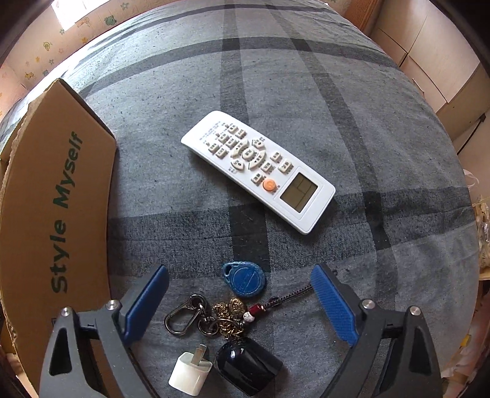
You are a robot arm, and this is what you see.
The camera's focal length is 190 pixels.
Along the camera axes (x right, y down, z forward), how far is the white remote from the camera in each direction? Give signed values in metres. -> (0.016, -0.034, 0.139)
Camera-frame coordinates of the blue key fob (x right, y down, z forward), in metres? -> (0.002, 0.047, 0.131)
